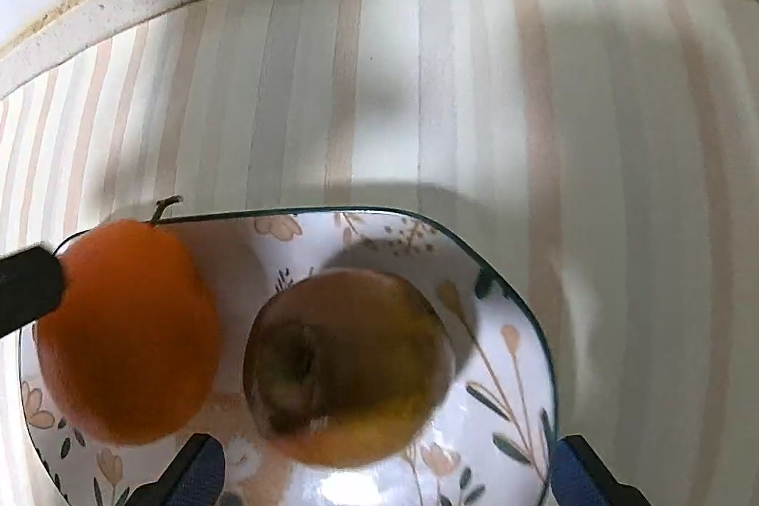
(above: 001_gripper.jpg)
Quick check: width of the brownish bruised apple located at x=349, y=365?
63 millimetres
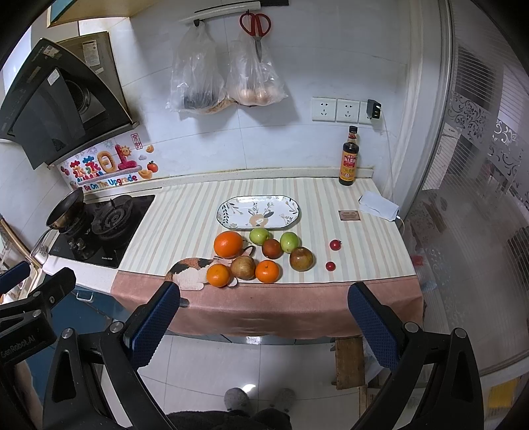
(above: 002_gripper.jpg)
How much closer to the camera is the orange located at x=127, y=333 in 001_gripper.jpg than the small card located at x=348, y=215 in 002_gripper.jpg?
559 millimetres
